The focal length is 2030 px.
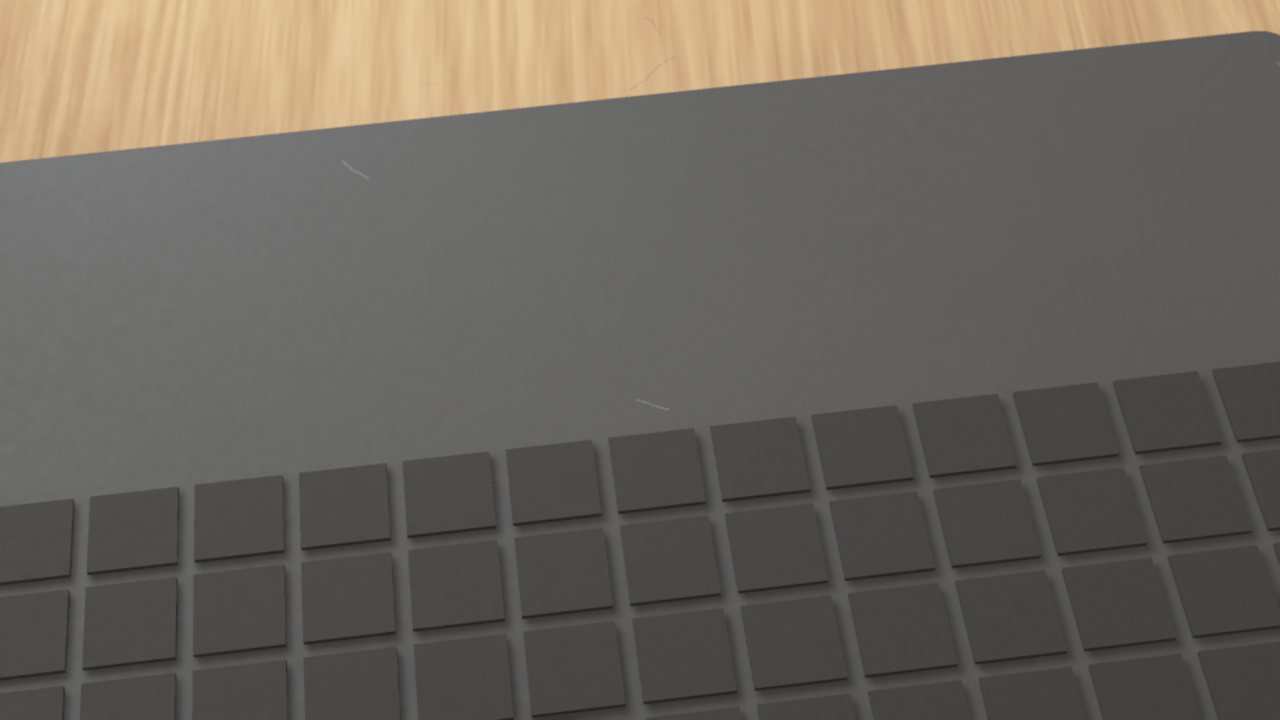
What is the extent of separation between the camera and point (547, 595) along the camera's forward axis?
0.356 metres

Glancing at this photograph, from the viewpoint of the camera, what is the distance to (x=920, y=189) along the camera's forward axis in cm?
41.0

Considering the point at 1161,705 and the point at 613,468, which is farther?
the point at 613,468

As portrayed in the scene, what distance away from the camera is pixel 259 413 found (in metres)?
0.381

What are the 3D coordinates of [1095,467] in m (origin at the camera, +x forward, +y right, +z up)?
(0.370, 0.083, -0.020)

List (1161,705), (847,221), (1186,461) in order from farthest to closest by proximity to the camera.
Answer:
(847,221)
(1186,461)
(1161,705)

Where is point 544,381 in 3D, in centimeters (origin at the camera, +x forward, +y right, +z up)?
(38.4, -1.8, -0.4)

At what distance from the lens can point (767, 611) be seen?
0.353 m

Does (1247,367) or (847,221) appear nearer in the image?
(1247,367)

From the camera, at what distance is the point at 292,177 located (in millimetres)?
415

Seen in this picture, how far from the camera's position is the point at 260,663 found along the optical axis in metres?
0.350

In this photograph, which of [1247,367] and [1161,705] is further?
[1247,367]

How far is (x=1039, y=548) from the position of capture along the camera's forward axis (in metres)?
0.359

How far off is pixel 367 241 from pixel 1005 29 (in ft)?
0.498

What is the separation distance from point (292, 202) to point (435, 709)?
11.9 centimetres

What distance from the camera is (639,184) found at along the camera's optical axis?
0.412 meters

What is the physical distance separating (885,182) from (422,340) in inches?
3.90

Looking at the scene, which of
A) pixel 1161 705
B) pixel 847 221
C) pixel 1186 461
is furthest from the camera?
pixel 847 221

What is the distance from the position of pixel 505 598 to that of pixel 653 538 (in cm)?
2.8

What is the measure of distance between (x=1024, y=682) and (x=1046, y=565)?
24 millimetres

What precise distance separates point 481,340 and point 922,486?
0.290 feet

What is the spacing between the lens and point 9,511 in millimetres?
369

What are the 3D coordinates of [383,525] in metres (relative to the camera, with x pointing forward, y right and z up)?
(0.365, -0.046, -0.030)
